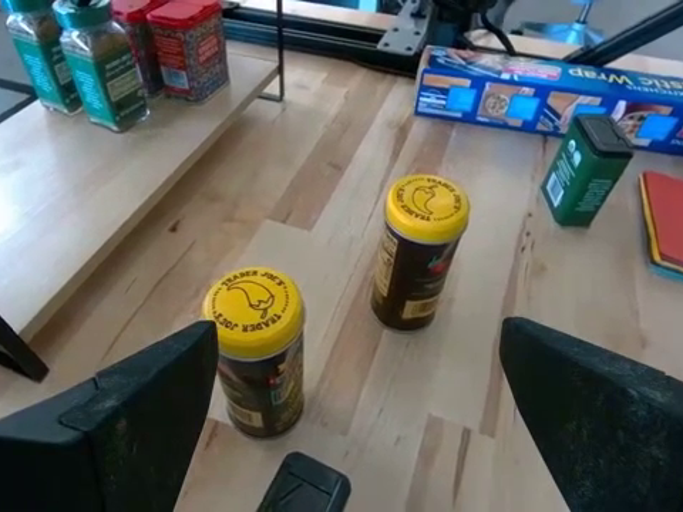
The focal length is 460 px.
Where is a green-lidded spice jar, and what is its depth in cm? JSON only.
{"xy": [96, 41], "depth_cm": 37.4}
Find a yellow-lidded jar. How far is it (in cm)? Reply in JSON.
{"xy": [253, 300], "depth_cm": 21.8}
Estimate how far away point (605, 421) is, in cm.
7.2
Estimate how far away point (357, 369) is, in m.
0.32
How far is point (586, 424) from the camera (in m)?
0.08
